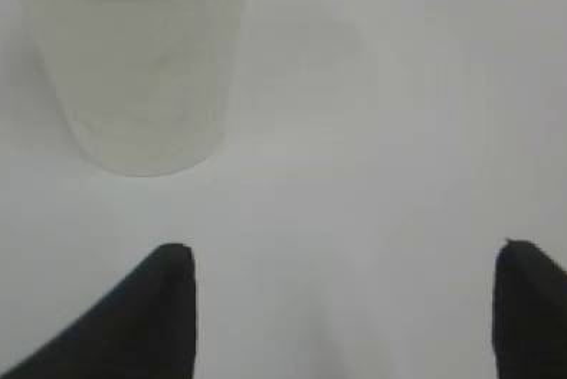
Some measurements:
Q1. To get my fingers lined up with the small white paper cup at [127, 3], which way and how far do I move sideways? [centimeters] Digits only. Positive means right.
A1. -5.6

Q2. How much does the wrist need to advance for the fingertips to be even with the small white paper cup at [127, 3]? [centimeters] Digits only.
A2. 7.9

